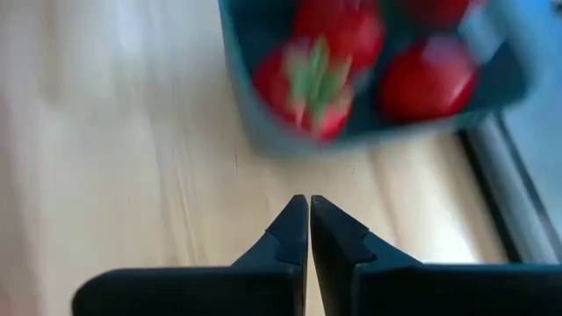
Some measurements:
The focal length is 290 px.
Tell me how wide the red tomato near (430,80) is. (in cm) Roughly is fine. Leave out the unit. 7
